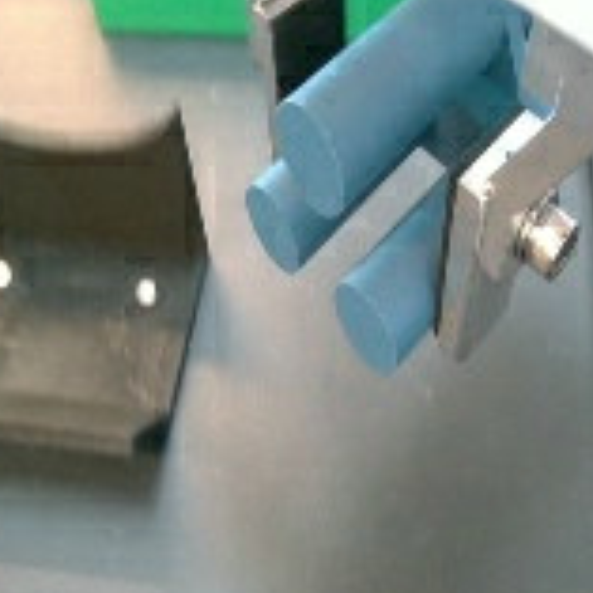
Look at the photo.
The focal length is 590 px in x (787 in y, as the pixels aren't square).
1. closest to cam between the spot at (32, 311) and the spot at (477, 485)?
the spot at (477, 485)
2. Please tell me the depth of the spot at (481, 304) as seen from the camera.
118 mm
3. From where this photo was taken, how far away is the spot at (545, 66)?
92 mm
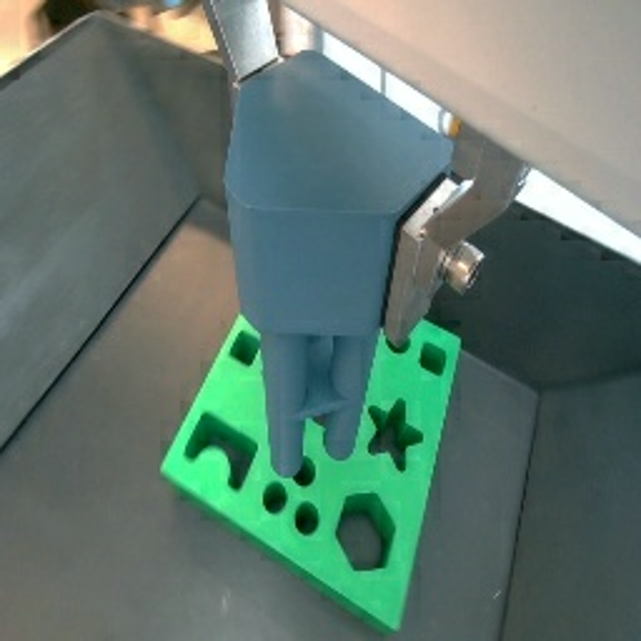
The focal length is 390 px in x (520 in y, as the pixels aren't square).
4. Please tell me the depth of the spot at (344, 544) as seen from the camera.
377 mm
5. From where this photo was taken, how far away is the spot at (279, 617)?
354 mm
